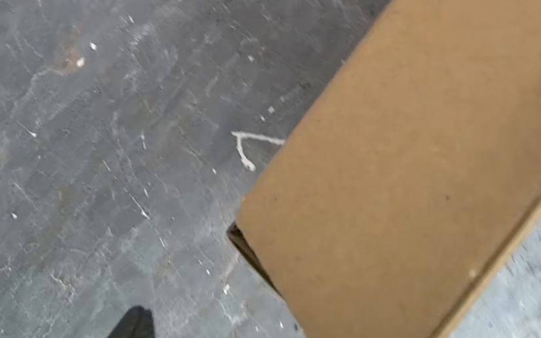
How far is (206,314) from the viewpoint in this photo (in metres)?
0.28

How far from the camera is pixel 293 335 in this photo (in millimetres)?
270

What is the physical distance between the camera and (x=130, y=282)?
0.961ft

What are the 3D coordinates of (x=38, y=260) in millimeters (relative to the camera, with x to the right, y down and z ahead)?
(-155, 55, 309)

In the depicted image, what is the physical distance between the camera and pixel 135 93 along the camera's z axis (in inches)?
11.52

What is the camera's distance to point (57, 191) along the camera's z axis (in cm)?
30.6

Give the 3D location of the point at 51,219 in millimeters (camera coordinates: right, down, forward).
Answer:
(-148, 29, 307)

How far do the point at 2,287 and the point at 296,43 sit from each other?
25.0 cm

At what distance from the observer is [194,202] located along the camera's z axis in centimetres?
28.3

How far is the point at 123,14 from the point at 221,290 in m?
0.18

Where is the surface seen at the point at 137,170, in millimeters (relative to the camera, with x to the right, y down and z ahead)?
(-87, -1, 292)

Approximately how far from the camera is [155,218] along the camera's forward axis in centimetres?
28.9

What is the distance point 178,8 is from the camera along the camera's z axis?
0.29 metres

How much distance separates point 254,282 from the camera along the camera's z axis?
27.5 centimetres

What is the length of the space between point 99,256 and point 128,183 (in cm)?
4.7
